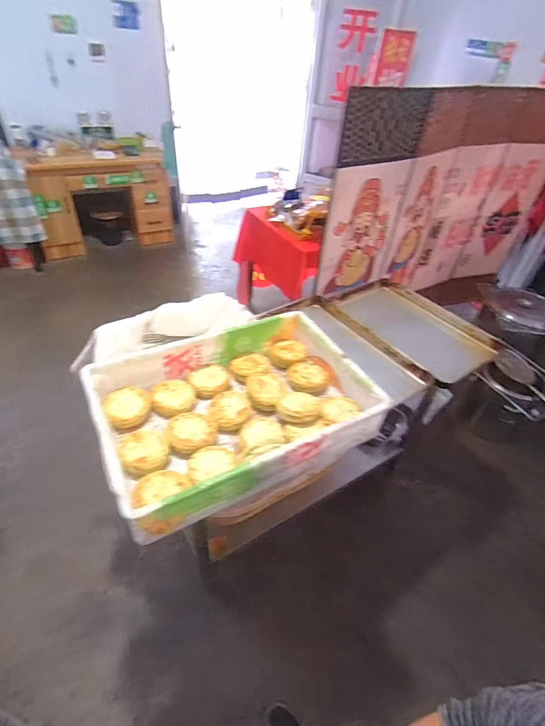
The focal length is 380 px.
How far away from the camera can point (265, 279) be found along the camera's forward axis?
107.57 inches

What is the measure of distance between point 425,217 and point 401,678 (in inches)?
87.65

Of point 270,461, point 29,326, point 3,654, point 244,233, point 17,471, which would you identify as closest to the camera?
point 270,461

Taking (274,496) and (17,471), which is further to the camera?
(17,471)

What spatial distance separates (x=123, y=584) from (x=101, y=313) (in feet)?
5.237

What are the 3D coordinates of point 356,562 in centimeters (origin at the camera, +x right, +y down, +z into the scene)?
(36.5, 87.0, 161.8)

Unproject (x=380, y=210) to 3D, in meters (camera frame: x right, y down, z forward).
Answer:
(0.513, -0.724, 1.804)

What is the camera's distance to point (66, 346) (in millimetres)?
2148

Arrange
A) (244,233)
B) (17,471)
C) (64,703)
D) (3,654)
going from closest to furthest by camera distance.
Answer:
(64,703) → (3,654) → (17,471) → (244,233)

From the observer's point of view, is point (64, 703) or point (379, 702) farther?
point (379, 702)

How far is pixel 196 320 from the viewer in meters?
1.225

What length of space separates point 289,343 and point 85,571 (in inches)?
54.04

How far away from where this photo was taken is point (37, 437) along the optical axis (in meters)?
1.796

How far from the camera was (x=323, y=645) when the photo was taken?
5.015 ft

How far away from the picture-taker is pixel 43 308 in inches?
95.83

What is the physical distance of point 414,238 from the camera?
219.2 cm

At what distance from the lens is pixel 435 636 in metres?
1.411

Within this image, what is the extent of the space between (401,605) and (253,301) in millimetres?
2111

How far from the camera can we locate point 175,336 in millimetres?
1109

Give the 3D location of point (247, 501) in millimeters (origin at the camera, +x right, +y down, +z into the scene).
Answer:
(-92, 518, 1402)

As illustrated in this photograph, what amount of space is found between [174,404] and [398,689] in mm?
1412

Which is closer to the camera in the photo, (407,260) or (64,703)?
(64,703)

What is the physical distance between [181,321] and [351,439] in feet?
2.135
